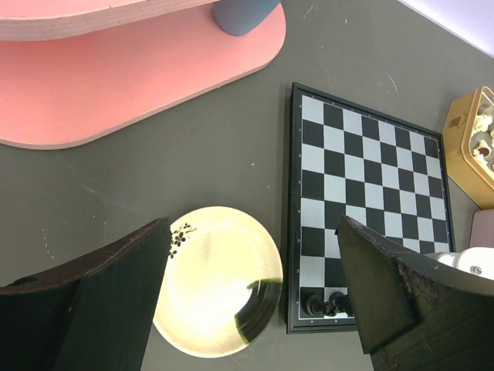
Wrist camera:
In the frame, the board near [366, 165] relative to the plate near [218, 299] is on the right.
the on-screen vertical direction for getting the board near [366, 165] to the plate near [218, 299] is down
